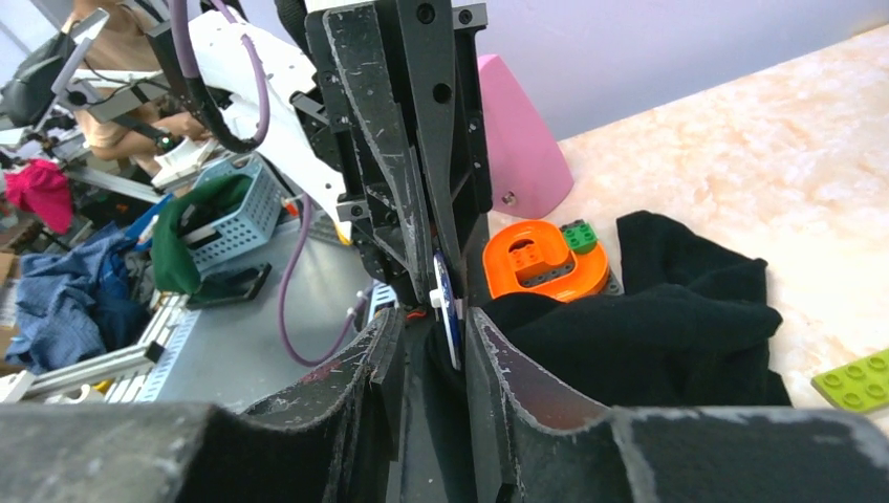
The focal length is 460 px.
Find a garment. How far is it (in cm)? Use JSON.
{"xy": [38, 193], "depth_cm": 229.1}
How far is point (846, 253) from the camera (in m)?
0.40
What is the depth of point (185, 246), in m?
0.78
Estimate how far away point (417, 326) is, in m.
0.53
